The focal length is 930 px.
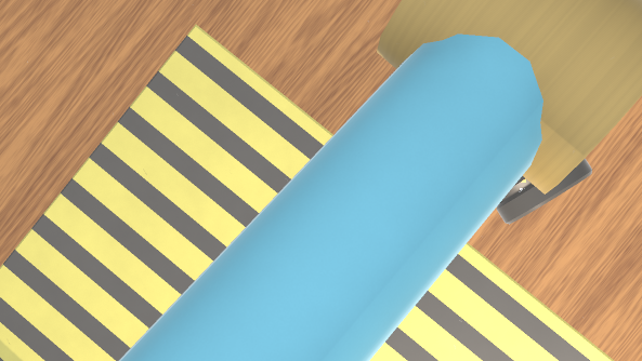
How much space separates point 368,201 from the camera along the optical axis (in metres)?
0.321

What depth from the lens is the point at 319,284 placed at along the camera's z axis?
0.309 meters

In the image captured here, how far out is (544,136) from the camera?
357mm

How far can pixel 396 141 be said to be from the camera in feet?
1.088

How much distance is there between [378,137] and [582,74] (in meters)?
0.081

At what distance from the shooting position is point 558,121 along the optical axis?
351mm

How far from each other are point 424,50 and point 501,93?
0.122 feet

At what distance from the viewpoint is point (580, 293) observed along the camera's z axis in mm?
1724

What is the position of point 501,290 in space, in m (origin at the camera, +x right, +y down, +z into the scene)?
(0.170, 0.103, 0.872)

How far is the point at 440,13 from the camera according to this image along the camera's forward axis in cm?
35.7

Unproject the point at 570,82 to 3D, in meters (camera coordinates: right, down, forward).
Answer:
(0.093, -0.037, 0.345)

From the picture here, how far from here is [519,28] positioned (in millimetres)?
348

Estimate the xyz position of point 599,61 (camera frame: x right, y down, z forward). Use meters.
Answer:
(0.104, -0.045, 0.344)

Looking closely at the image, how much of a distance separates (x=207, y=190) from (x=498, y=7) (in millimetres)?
590

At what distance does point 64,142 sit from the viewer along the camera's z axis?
6.065 feet
